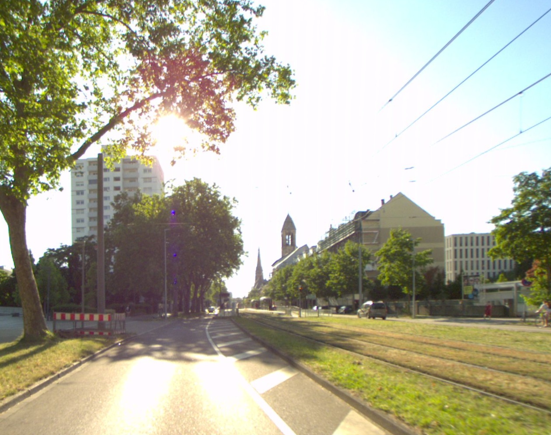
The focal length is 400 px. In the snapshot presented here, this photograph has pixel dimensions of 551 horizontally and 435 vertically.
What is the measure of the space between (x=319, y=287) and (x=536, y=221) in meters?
54.1

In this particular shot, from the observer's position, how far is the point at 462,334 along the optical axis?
19.4 meters

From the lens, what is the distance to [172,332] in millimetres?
21741

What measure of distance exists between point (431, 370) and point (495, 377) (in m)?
1.06

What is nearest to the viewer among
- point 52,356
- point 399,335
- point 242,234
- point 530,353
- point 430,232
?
point 52,356

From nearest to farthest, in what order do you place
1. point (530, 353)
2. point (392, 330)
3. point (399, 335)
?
point (530, 353) → point (399, 335) → point (392, 330)

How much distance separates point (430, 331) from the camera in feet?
71.0

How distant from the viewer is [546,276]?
31002 millimetres

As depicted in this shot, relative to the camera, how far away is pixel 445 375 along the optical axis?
8274 millimetres

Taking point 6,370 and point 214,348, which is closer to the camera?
point 6,370

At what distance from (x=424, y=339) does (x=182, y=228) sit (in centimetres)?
2605

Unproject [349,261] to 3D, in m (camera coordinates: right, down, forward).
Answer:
(11.19, 7.50, 70.22)

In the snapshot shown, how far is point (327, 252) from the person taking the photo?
278 ft

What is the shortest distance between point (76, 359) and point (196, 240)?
105 ft

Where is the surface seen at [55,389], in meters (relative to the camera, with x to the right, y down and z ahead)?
(-4.34, 3.31, 6.68)

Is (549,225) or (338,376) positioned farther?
(549,225)

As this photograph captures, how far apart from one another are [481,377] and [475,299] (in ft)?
141

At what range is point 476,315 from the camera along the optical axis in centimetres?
4504

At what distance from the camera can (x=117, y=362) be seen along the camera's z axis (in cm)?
1016

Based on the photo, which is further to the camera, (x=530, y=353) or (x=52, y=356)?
(x=530, y=353)

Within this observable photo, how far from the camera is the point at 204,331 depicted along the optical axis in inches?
847

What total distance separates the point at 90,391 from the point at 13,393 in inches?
54.6

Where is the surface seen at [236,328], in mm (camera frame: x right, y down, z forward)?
(-2328, 6447, 23021)
